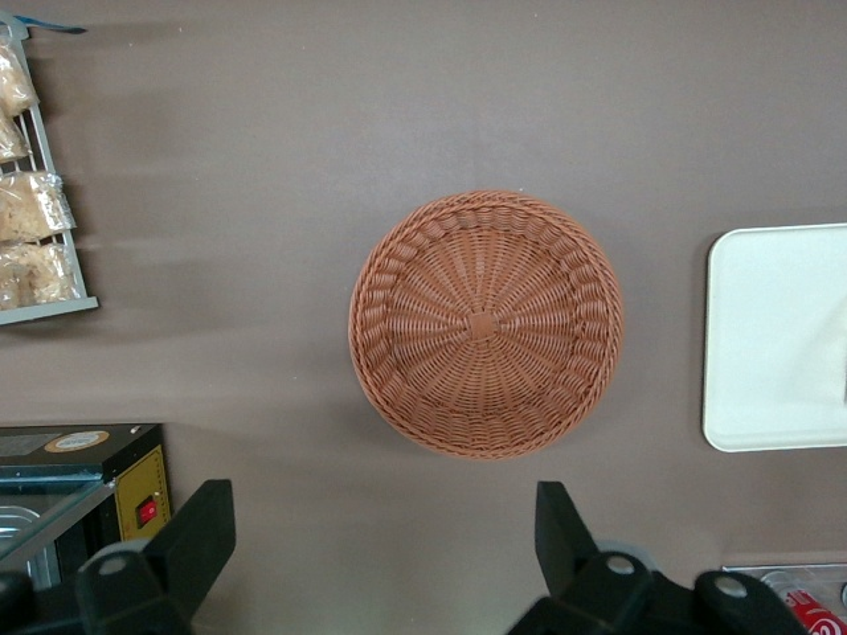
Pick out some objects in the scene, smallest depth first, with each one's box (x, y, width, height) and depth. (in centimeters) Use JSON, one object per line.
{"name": "black yellow toaster oven", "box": [0, 423, 172, 167], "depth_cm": 49.9}
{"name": "clear plastic food package", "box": [0, 171, 74, 71], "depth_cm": 55.2}
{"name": "clear plastic food package", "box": [0, 254, 26, 57], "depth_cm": 55.5}
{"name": "gray metal rack", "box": [0, 11, 98, 314], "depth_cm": 56.3}
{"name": "clear plastic food package", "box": [0, 243, 82, 64], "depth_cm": 56.6}
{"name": "round wicker basket", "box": [349, 190, 273, 269], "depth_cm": 59.2}
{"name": "white rectangular tray", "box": [703, 224, 144, 228], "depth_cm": 60.5}

